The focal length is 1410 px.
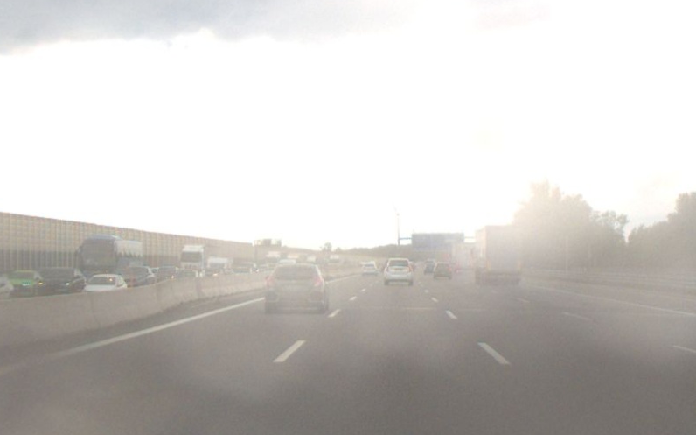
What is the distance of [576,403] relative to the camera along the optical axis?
51.4 feet

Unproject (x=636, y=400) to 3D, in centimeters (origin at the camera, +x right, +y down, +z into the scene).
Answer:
(333, 201, 1613)

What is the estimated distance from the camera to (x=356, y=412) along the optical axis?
1494 cm

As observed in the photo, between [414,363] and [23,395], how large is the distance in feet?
23.1

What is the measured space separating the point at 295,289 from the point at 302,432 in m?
26.7

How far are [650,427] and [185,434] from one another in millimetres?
4436

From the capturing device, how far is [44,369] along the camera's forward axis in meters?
20.8

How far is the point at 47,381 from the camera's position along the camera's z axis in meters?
19.0

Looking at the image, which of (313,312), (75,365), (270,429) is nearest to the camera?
(270,429)

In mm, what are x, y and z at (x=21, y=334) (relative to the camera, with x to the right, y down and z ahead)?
(-5837, 2000, 25564)

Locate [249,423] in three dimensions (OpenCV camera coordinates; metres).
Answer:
(-0.96, 1.93, 13.93)

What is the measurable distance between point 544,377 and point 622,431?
6.44 m

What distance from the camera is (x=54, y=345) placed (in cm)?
2676

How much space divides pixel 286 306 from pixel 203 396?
23102 millimetres

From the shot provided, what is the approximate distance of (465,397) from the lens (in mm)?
16500

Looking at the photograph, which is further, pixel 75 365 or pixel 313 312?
pixel 313 312

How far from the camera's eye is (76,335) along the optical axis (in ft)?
96.4

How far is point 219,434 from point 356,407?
9.00ft

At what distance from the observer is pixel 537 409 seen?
1522cm

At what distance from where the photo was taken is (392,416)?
47.6 ft

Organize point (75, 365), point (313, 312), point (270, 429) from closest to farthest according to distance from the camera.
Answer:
point (270, 429), point (75, 365), point (313, 312)

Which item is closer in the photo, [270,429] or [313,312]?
[270,429]
